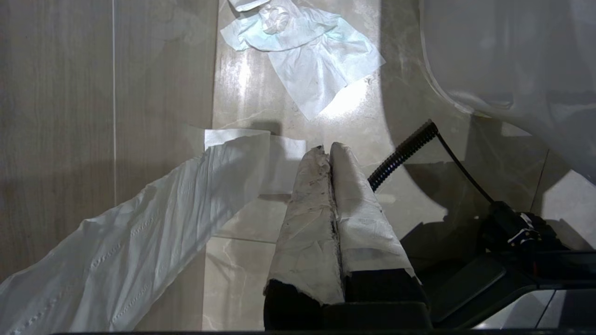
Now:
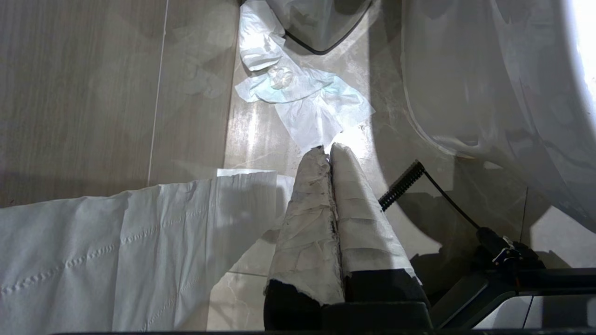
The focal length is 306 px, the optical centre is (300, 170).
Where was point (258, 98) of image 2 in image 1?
[248, 46]
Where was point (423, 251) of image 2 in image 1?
[427, 218]
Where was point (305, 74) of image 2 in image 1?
[303, 15]
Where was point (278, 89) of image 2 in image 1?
[272, 34]
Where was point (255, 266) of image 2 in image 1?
[250, 232]
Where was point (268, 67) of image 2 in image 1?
[259, 7]
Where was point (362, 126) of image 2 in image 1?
[369, 80]
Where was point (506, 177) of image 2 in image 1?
[526, 139]
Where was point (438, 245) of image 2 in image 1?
[444, 212]
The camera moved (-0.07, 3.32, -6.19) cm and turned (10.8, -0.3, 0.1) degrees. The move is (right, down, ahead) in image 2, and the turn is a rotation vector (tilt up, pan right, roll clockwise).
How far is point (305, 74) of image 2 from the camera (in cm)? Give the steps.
In image 1: (303, 15)
Lens distortion: small
With the camera's turn undone = (303, 15) rotated by (-10.8, 0.3, -0.1) degrees = (304, 82)
Shift in y = 82 - 74 = 8 px, too small to triangulate
Depth by eye: about 60.4 cm
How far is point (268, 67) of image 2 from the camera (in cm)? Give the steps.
In image 1: (259, 7)
Lens distortion: small
With the camera's turn undone = (259, 7) rotated by (-10.8, 0.3, -0.1) degrees = (263, 75)
Shift in y = 75 - 67 = 8 px, too small to triangulate
Depth by eye: about 59.4 cm
